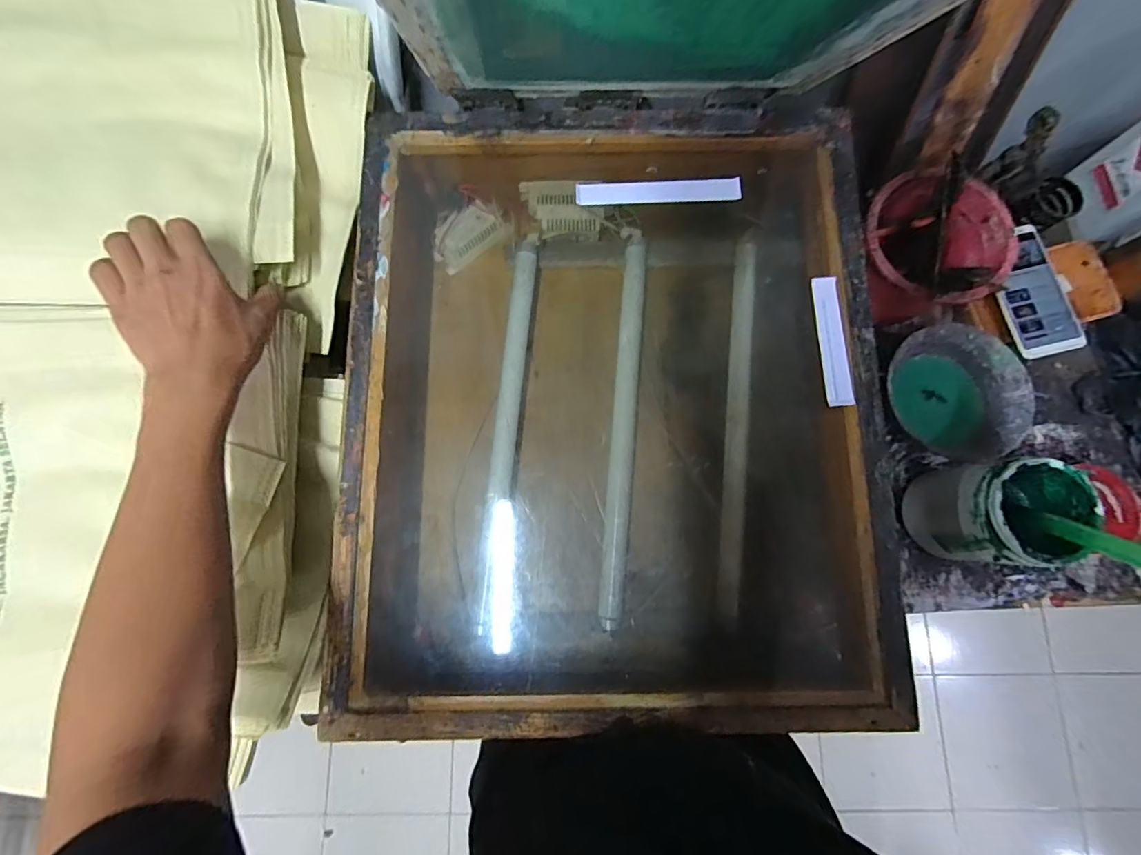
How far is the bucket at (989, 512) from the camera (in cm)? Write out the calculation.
Edge pixels: (899, 509), (1103, 509)
Physical size ≈ 20.8 cm
Apparent size = 1103 - 899 = 204 px
Focal length ≈ 510 px
Distance from the camera = focal length · physical size / apparent size = 510 · 20.8 / 204 = 52.0 cm
